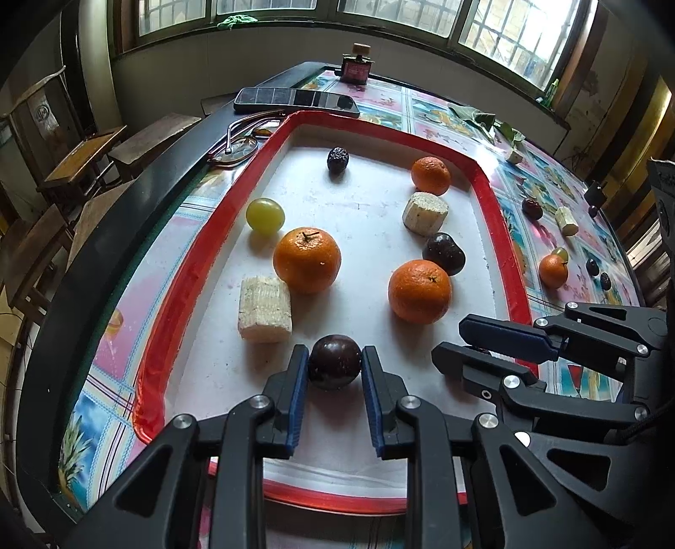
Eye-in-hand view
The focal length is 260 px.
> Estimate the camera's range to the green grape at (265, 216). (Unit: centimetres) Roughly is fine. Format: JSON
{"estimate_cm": 15}
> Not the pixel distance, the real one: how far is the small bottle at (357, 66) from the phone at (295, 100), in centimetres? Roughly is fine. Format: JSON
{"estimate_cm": 22}
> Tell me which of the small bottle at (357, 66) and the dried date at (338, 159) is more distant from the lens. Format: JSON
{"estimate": "small bottle"}
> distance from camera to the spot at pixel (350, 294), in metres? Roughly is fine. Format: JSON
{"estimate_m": 0.15}
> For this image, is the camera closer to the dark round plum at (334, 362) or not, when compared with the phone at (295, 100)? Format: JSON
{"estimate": true}
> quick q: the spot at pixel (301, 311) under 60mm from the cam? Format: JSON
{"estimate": false}
